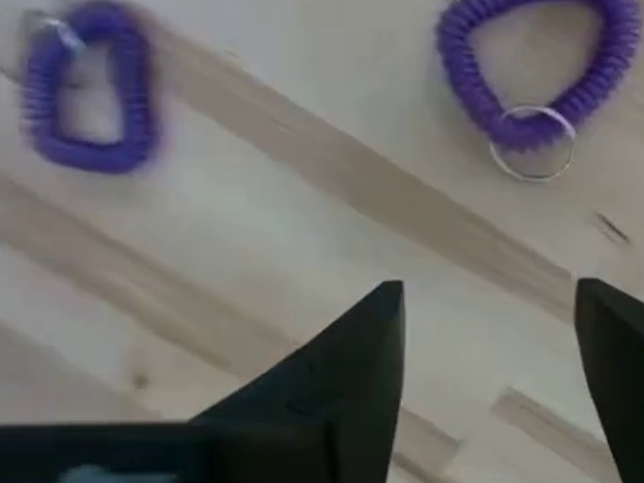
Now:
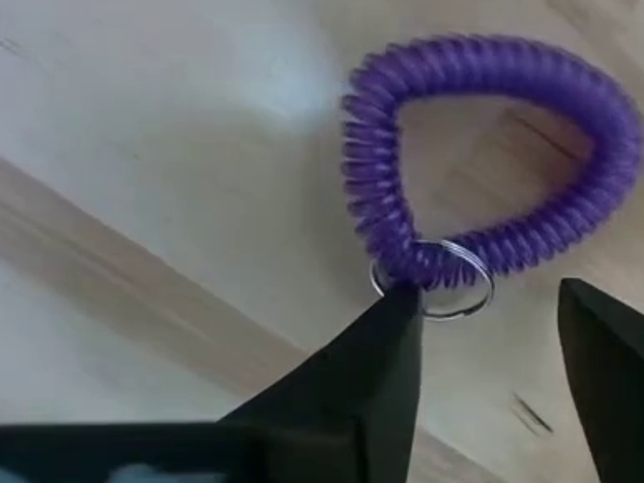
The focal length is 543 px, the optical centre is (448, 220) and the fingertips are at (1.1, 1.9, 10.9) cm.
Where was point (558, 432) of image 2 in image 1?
[634, 241]
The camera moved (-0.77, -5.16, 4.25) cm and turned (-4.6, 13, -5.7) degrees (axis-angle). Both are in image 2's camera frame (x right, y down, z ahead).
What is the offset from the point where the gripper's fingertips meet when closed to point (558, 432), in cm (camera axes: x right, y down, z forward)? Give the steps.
In image 1: (634, 241)
Lens distortion: small
Corrected for the turn = (634, 241) rotated by (4.6, -13, 5.7) degrees = (504, 209)
Disparity in y = 209 - 432 = -223 px
Pixels from centre = 209 - 220 = -11 px
Depth = (focal length * move down - pixels from centre * move ahead) / disparity = (543 * (-5.16) - (-11) * 4.25) / (-223) = (-2801.88 - (-46.75)) / (-223) = -2755.13 / (-223) = 12.4 cm
Right of the camera = (x - centre x) * depth / focal length = (558 - 448) * 12.4 / 543 = 2.5 cm
Down from the camera = (y - centre y) * depth / focal length = (432 - 220) * 12.4 / 543 = 4.8 cm
Offset = (right, down, depth) - fingertips = (2.5, 4.8, 12.4) - (1.1, 1.9, 10.9) = (1.4, 2.9, 1.5) cm
Between the fingers? no
